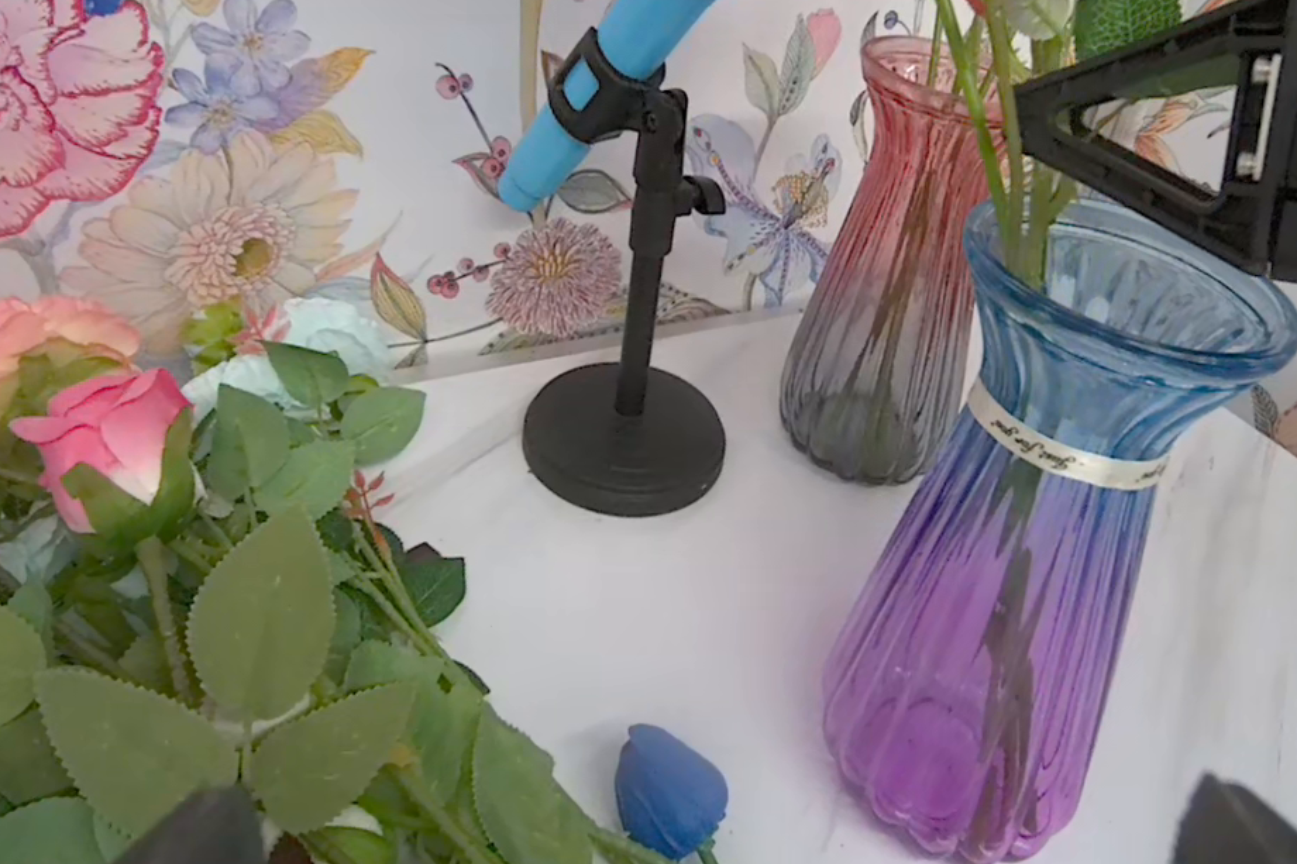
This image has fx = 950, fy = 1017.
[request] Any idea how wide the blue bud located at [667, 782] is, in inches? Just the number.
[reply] 1.5
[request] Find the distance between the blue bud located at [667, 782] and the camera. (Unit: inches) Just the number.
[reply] 12.9
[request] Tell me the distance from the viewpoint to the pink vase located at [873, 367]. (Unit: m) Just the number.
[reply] 0.511
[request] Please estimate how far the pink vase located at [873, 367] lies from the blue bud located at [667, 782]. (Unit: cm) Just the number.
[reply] 24.2
